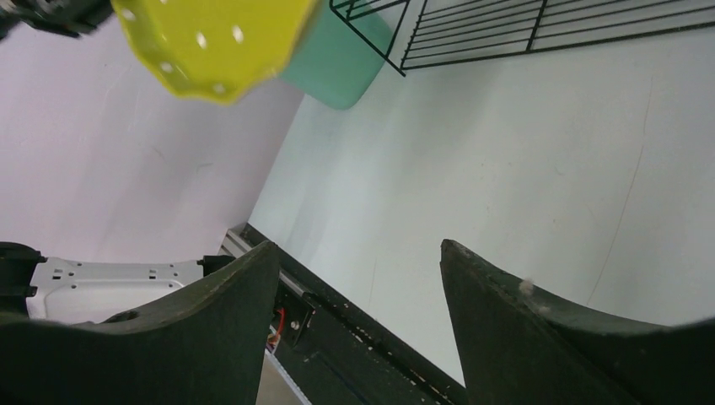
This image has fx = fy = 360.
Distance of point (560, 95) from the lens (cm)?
39.9 centimetres.

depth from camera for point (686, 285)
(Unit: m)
0.278 metres.

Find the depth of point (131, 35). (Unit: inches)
10.1 inches.

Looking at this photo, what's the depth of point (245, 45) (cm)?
22.8 centimetres.

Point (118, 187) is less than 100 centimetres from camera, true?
Yes.

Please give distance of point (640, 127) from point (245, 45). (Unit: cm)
35.1 centimetres.

